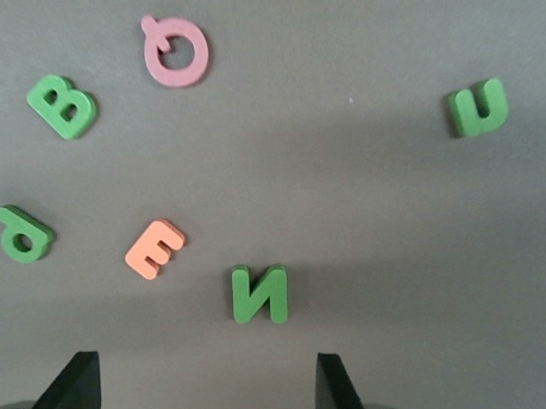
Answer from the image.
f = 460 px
### How far does pixel column 190, row 30 lie from the point of view of this shot, in meters? Just the number.
0.225

### How far back from the lens is pixel column 95, row 265, in meters? Just the number.
0.256

### If you measured straight from pixel column 2, row 82 to pixel column 488, row 234 with a ruler, what would you get, in meters? Just the number.
0.274

### Pixel column 29, row 289 is how far from pixel column 190, row 30, in meters? Just the number.
0.173

